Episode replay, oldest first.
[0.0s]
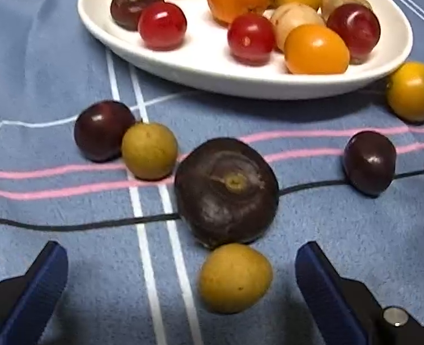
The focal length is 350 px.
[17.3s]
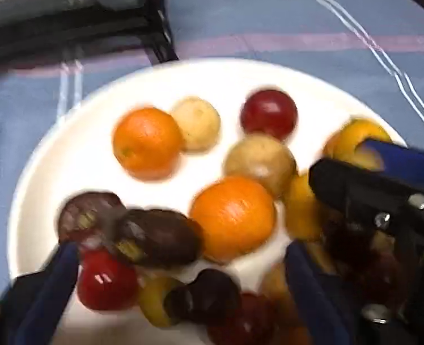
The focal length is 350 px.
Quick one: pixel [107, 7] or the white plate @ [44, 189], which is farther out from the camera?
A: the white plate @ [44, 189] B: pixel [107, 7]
B
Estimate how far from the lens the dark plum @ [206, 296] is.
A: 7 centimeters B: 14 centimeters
B
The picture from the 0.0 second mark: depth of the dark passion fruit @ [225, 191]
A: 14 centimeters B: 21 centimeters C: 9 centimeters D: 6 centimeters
A
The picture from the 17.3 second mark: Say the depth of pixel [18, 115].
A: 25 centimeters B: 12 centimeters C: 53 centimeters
A
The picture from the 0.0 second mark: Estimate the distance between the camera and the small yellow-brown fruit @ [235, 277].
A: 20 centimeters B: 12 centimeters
B
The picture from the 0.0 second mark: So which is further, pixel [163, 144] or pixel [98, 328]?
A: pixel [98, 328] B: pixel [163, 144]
B
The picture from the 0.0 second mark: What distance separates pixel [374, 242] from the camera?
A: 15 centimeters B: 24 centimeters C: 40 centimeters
A
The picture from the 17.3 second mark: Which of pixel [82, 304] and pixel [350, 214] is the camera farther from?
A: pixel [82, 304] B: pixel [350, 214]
A
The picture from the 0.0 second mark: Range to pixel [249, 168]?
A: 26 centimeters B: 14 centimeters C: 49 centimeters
B
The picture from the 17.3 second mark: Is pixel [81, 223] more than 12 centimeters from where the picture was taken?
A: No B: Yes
B
